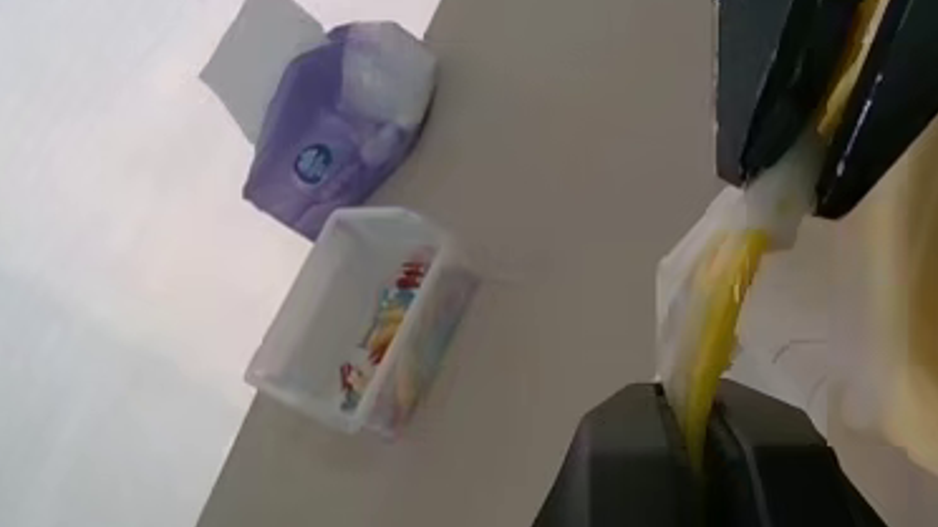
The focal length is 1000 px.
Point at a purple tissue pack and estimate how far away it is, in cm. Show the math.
Location: (346, 112)
Edges: (281, 218), (398, 27)
Apparent size = sqrt((398 - 281)^2 + (218 - 27)^2) = 224 px
Real size ≈ 14.7 cm
Depth = focal length * real size / apparent size = 1000 * 14.7 / 224 = 65.6 cm
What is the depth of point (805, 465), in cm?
7.4
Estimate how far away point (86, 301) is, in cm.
78.9
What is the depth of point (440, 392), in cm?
45.2
